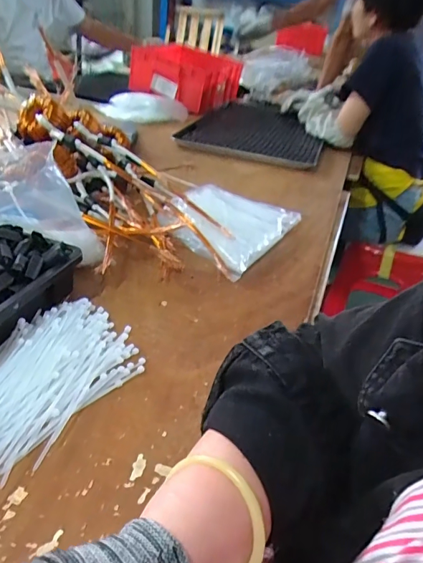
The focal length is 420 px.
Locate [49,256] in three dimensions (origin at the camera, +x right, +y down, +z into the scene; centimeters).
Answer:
(-19.3, -3.0, 49.7)

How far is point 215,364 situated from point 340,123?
1.166 meters

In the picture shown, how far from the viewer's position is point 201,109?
136.6 cm

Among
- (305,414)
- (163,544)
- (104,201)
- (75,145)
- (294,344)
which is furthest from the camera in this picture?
(104,201)

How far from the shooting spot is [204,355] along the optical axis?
49.1 centimetres

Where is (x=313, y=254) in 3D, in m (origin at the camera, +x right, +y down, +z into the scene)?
(0.181, -0.048, 0.737)

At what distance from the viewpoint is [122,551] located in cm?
18.7

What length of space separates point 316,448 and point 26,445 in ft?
0.843

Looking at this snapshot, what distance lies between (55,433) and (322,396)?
0.248m

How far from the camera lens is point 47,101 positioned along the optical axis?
2.303 feet

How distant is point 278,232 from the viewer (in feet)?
2.429

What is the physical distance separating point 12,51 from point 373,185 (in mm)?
1504

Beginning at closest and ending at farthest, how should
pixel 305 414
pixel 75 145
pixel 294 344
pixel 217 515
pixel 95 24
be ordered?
1. pixel 217 515
2. pixel 305 414
3. pixel 294 344
4. pixel 75 145
5. pixel 95 24

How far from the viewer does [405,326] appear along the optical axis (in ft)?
0.888

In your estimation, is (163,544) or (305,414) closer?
(163,544)

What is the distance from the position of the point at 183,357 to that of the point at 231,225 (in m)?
0.275

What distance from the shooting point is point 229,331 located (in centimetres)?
53.8

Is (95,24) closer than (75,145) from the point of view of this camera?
No

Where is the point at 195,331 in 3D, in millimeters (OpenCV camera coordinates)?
(-20, 63, 524)

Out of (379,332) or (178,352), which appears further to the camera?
(178,352)

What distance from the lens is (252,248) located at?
26.22 inches

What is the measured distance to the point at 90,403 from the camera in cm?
41.6

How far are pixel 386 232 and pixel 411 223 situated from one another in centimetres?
11.7
